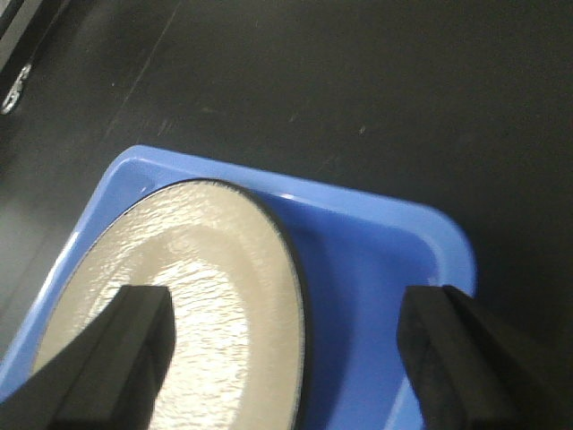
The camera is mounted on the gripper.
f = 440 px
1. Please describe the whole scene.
A blue tray with rounded corners sits on a dark surface, and a pale, round, flat object with a dark edge lies in it. Two black gripper fingers reach in from the bottom of the view. A small shiny piece shows near the upper left corner.
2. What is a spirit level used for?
A spirit level is used to check whether a surface is perfectly horizontal or vertical.
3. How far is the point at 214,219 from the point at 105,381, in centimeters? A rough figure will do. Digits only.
20
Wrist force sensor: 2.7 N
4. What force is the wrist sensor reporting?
The wrist sensor is reporting 2.7 N.
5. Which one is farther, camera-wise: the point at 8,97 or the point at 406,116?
point at 8,97
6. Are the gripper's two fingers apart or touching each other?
The two fingers are apart, with a wide gap between them.
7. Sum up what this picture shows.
A gripper's view of a pale round object in a blue tray on a dark surface.
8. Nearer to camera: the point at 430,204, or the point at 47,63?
point at 430,204
